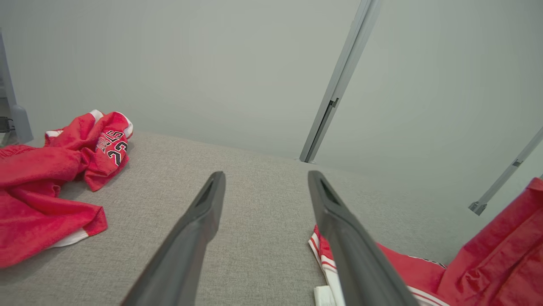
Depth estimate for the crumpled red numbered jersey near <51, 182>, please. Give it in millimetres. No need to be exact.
209 mm

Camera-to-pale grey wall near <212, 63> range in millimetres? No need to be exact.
636 mm

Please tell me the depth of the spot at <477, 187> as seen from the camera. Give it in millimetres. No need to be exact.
1002 mm

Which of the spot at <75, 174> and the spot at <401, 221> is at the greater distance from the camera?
the spot at <401, 221>

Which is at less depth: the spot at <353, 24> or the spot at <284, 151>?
the spot at <353, 24>

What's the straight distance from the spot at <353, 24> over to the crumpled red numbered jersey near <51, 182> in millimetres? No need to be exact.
766 mm

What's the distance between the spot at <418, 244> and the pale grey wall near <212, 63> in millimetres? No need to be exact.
661 mm

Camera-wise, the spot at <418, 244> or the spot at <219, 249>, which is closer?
the spot at <219, 249>

